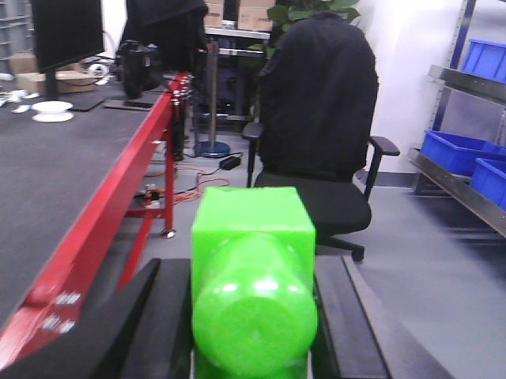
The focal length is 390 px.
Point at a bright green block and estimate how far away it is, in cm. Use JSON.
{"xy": [253, 276], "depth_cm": 8.2}
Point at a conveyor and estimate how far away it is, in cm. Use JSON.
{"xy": [55, 174], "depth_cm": 86.0}
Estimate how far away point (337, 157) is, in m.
1.863
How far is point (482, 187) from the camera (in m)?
1.963
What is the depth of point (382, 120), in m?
2.570
